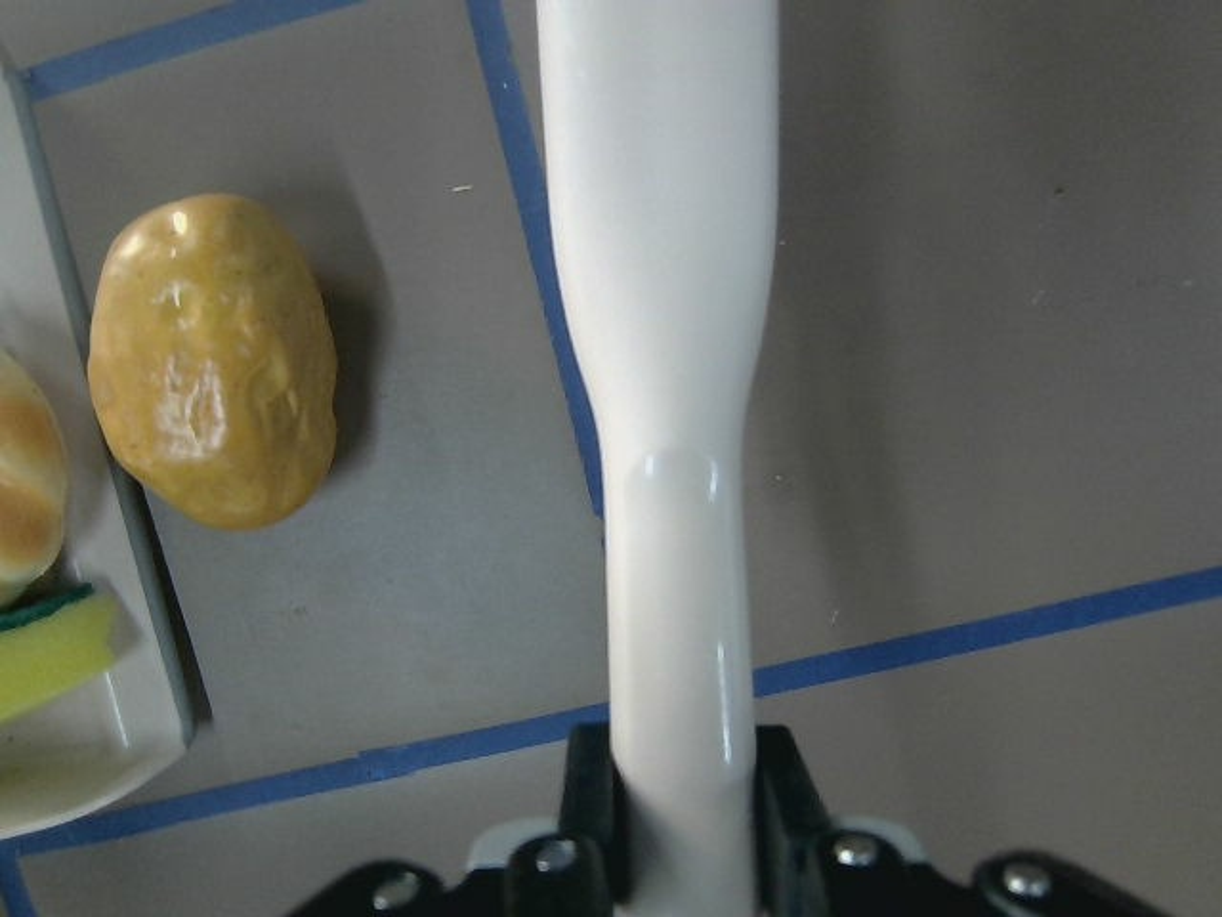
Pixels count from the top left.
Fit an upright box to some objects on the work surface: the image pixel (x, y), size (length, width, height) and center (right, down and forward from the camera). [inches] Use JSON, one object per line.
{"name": "yellow potato", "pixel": [212, 365], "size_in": [3.4, 2.2, 2.1], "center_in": [-4.2, -1.1, 10.0]}

